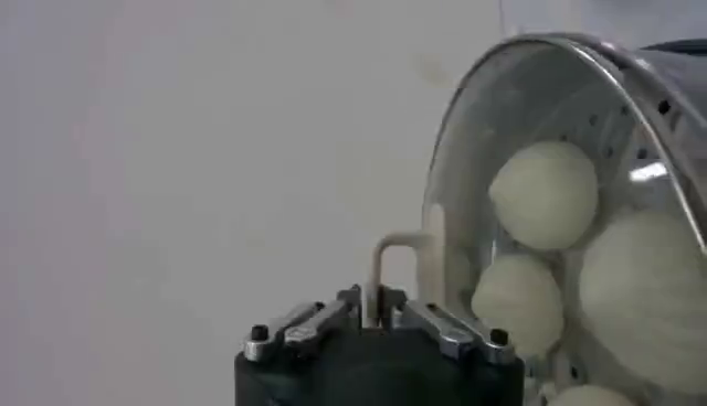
How much larger is the depth of the spot at pixel 410,125 than that of the spot at pixel 396,380 in cm? Just the number. -> 45.5
Are the camera and the spot at pixel 107,313 less than 20 cm apart? Reply YES or NO. -> NO
What is the depth value of the spot at pixel 380,128 in cm? Just the number. -> 55.3
Camera-to-spot at pixel 156,158 range in cm? Just the number. -> 49.8
how far apart the spot at pixel 425,172 and the spot at pixel 396,380
(in cm) Just the number. -> 46.4
how far apart the spot at pixel 410,125 and the spot at pixel 380,128
(in cm) Just the number. -> 4.8
